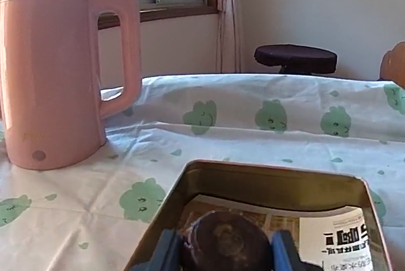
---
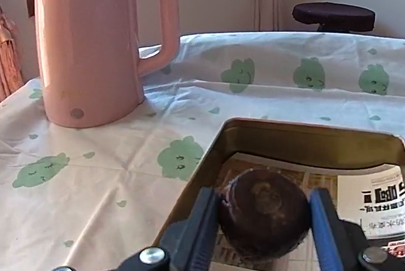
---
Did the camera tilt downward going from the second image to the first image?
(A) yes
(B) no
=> (B) no
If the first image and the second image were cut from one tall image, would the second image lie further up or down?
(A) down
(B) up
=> (A) down
